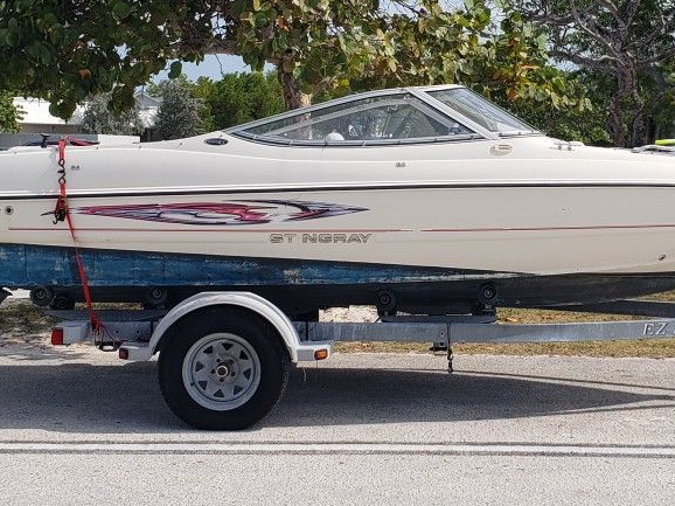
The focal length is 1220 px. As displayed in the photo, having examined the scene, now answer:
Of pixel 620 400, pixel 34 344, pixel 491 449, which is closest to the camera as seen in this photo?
pixel 491 449

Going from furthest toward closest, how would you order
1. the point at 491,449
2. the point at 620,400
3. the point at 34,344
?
the point at 34,344 → the point at 620,400 → the point at 491,449

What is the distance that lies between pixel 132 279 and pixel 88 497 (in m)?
2.11

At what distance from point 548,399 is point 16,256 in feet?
12.0

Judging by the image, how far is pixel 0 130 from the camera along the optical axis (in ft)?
202

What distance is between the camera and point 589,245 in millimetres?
7644

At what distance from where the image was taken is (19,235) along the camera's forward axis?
7899 mm

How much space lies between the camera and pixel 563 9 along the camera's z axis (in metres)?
16.9

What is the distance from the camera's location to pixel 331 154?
7.77m

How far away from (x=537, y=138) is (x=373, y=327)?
1623 millimetres

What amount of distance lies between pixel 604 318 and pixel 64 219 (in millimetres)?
4373

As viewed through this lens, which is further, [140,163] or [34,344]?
[34,344]

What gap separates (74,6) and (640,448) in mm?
6378

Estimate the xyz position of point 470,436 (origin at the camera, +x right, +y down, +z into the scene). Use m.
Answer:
(0.79, 1.10, 7.29)

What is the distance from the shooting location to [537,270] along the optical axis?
7.76 m

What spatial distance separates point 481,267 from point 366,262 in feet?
2.43

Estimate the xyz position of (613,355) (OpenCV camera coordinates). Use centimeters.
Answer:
(223, 83, 976)

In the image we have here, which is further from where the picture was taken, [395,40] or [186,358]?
[395,40]

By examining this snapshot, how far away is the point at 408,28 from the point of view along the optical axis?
37.1ft

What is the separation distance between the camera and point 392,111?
25.9 feet

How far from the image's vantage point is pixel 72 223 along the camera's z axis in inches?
307

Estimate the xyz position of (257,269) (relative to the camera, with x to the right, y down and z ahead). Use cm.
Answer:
(-50, 10, 780)

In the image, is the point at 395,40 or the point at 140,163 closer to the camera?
the point at 140,163
